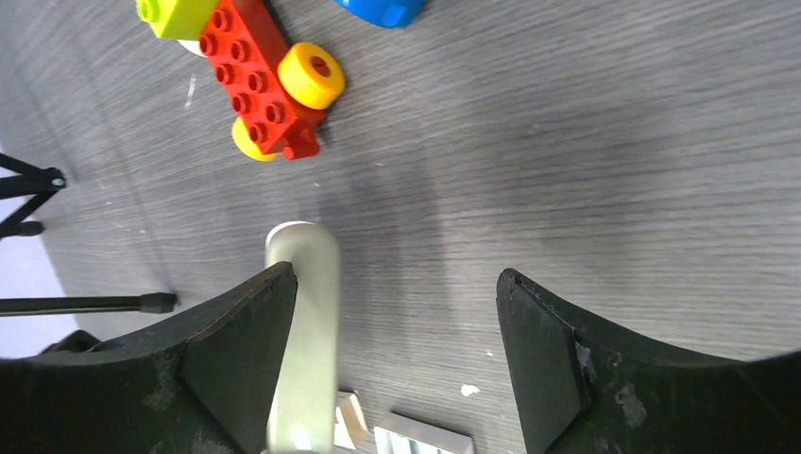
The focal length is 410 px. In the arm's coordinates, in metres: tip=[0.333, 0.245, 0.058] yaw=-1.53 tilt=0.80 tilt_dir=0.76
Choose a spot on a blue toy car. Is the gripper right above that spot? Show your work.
Blue toy car: pixel (387, 19)
Where the gripper would land: (450, 241)
Gap right in the picture ≈ -0.017 m
Gap up in the picture ≈ 0.089 m
Picture right, in the arm's axes = (cos(yaw), sin(yaw)) = (cos(-1.53), sin(-1.53)) = (0.041, -0.999)
Picture up, in the arm's axes = (-sin(yaw), cos(yaw)) = (0.999, 0.041)
Move = gap right * picture right + gap up * picture up = -0.017 * (0.041, -0.999) + 0.089 * (0.999, 0.041) = (0.088, 0.021) m
Goal = tip + move = (0.333, 0.245) + (0.088, 0.021) = (0.421, 0.266) m
Length of the move = sqrt(0.088^2 + 0.021^2) = 0.090 m
Lined up (within 0.02 m)? 0.090 >= 0.02, so no
